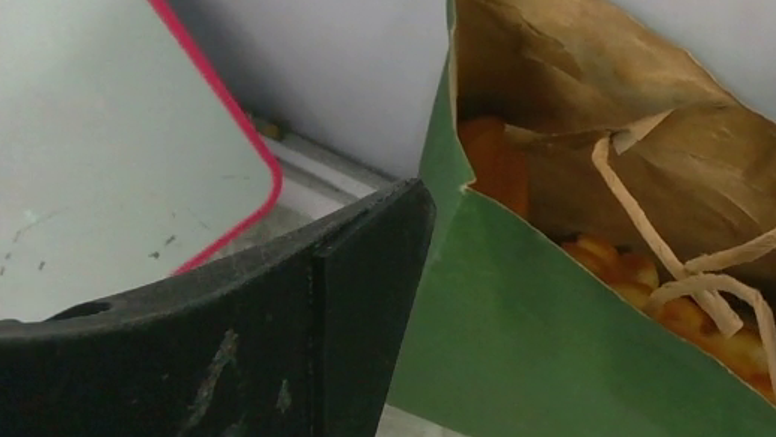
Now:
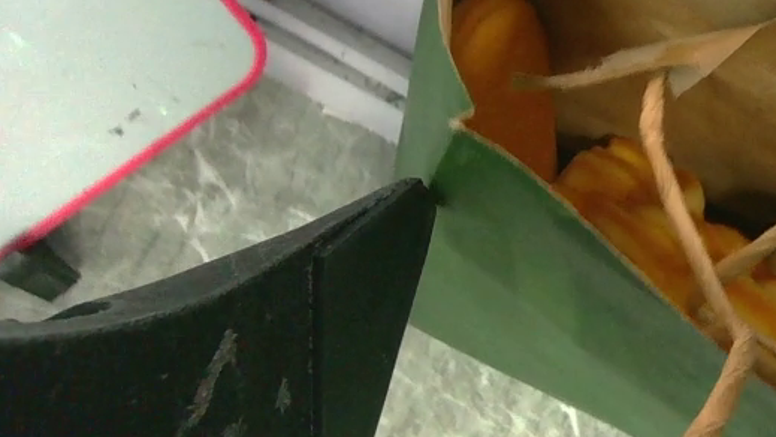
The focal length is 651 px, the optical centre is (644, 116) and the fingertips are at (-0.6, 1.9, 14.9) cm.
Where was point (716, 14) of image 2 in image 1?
[647, 112]
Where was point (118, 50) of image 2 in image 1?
[164, 183]
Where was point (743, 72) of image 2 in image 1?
[672, 159]
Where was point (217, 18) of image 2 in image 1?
[243, 154]
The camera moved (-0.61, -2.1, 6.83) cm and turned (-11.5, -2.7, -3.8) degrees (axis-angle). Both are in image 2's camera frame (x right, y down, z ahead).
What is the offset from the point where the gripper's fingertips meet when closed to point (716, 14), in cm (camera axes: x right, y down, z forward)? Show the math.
Match in image 1: (647, 112)
Lens distortion: small
Corrected for the turn = (647, 112) rotated by (11.5, 2.7, 3.8) degrees = (683, -19)
Shift in x = 683 - 716 = -33 px
Pixels from centre = 683 - 644 = 39 px
Depth = (focal length * move right - pixels from centre * move ahead) / shift = (651 * (-0.61) - 39 * 6.83) / (-33) = (-397.11 - 266.37) / (-33) = -663.48 / (-33) = 20.1 cm
Right of the camera = (x - centre x) * depth / focal length = (716 - 644) * 20.1 / 651 = 2.2 cm
Down from the camera = (y - centre y) * depth / focal length = (14 - 116) * 20.1 / 651 = -3.1 cm
From the fingertips = (right, down, depth) - fingertips = (2.2, -3.1, 20.1) - (-0.6, 1.9, 14.9) = (2.8, -5.0, 5.2) cm
Between the fingers? no
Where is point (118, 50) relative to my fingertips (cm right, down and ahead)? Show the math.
Match in image 1: (164, 183)
Lens distortion: small
Corrected for the turn = (164, 183) rotated by (11.5, 2.7, 3.8) degrees = (209, 22)
Shift in x = 209 - 118 = 91 px
Pixels from centre = 209 - 644 = -435 px
Depth = (focal length * move right - pixels from centre * move ahead) / shift = (651 * (-0.61) - (-435) * 6.83) / 91 = (-397.11 - (-2971.05)) / 91 = 2573.94 / 91 = 28.3 cm
Right of the camera: about -23.2 cm
Down from the camera: about -2.9 cm
From the fingertips = (right, down, depth) - fingertips = (-23.2, -2.9, 28.3) - (-0.6, 1.9, 14.9) = (-22.6, -4.8, 13.4) cm
Between the fingers? no
